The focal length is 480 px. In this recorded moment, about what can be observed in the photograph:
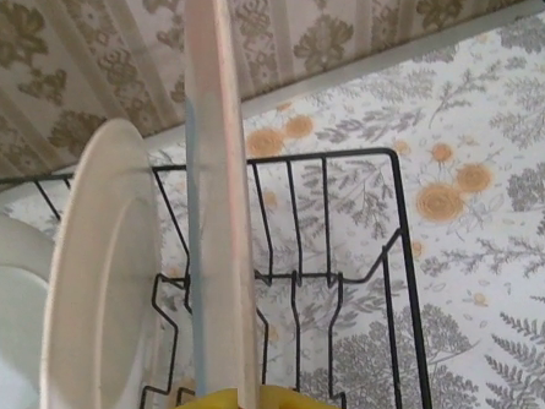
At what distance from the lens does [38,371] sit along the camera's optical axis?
0.334 m

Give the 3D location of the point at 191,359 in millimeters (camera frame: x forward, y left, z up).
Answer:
(401, 69, -133)

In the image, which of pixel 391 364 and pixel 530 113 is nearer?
pixel 391 364

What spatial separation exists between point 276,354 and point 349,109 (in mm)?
265

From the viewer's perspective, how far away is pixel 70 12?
40.6cm

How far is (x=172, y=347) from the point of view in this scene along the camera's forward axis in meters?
0.408

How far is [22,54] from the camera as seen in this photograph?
42.1 centimetres

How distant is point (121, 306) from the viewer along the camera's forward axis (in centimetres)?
24.7

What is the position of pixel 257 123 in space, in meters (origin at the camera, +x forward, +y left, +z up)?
(0.519, 0.016, 0.087)

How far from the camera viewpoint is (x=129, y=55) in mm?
461

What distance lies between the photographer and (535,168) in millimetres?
453

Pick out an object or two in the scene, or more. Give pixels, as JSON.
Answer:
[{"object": "reddish plate", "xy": [219, 180]}]

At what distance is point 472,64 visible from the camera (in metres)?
0.522

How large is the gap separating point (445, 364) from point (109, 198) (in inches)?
11.45

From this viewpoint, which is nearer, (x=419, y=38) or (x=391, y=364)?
(x=391, y=364)

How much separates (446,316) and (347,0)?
32.2cm

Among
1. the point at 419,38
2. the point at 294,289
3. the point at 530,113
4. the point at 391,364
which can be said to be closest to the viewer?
the point at 391,364

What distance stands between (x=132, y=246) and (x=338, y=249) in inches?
8.54
